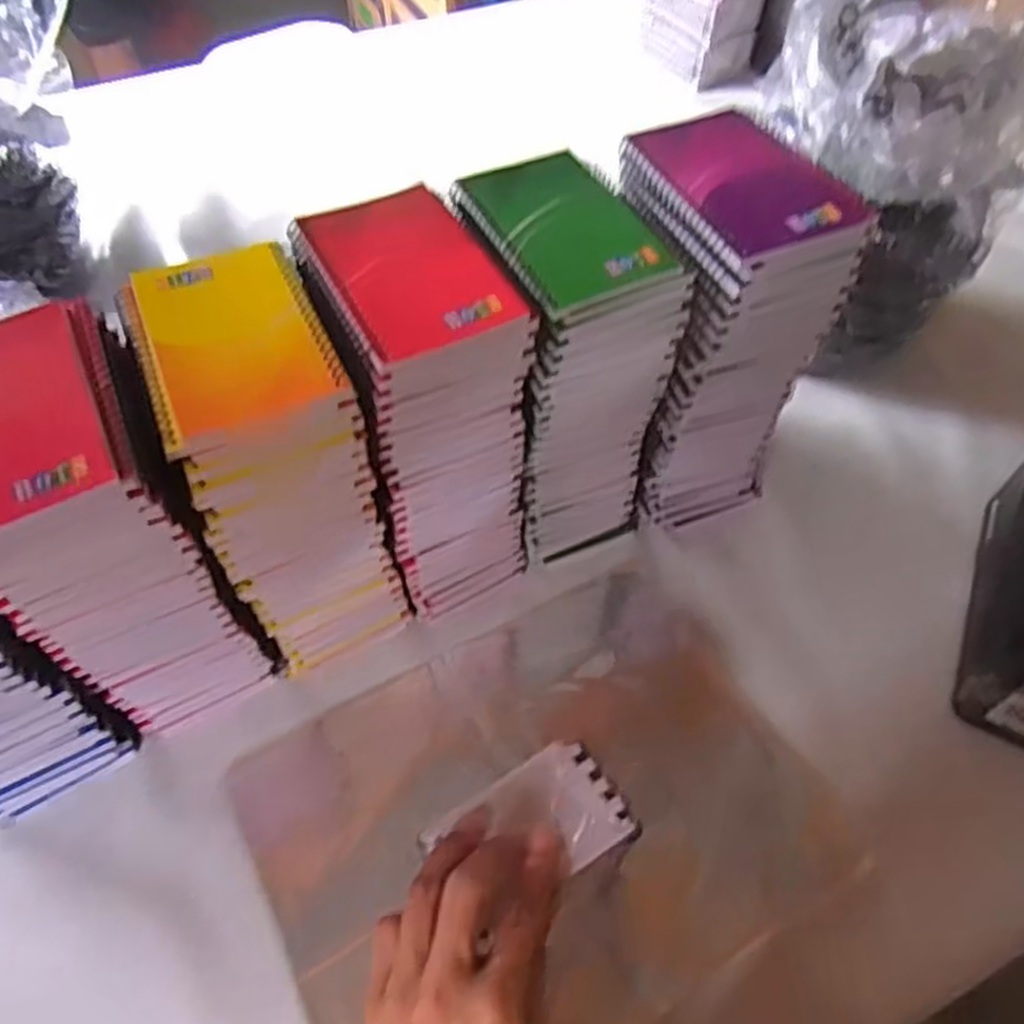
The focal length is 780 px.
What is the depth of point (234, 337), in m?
0.39
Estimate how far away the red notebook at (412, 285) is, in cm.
41.4
